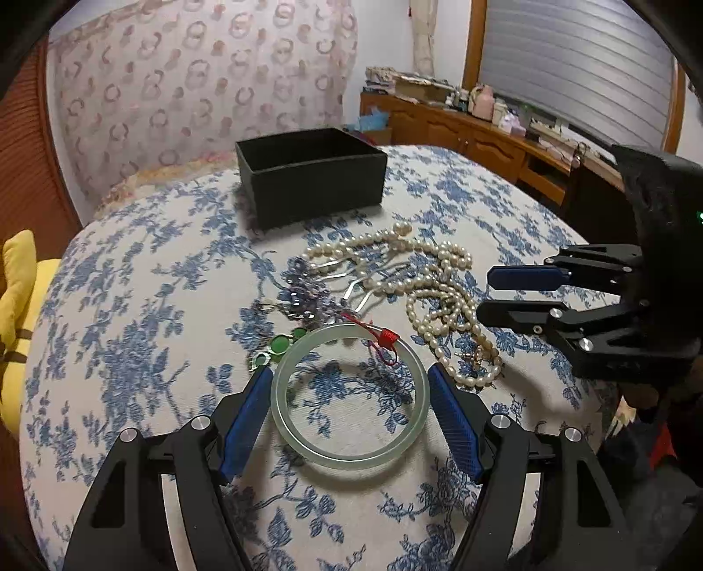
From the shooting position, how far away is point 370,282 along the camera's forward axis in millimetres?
192

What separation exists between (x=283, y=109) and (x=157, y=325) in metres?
2.133

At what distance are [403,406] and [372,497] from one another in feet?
0.167

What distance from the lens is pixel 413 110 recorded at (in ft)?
4.806

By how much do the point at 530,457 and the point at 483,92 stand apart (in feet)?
6.204

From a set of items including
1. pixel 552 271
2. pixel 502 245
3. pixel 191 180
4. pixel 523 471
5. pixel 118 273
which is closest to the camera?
pixel 523 471

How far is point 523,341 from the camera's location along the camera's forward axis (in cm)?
16.3

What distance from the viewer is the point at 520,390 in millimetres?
138

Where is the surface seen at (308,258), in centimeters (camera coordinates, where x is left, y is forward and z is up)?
(3.2, 20.2, 3.1)

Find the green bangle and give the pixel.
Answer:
(349, 398)

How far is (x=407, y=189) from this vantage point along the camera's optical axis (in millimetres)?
304

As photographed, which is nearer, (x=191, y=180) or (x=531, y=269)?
(x=531, y=269)

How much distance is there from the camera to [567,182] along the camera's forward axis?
2.922 feet

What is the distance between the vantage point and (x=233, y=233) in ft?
0.740

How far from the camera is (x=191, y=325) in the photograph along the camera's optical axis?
157 millimetres

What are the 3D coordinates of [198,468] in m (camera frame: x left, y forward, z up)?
(0.041, 0.053, -0.045)

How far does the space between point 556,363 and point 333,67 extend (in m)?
2.322

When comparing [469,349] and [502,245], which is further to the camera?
[502,245]

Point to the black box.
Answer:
[310, 185]
